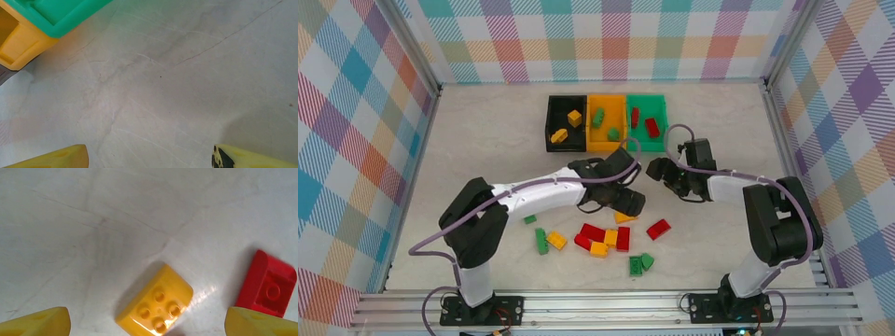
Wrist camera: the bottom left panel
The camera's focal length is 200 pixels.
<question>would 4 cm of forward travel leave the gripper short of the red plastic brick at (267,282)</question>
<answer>yes</answer>
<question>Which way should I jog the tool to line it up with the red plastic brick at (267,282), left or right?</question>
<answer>right</answer>
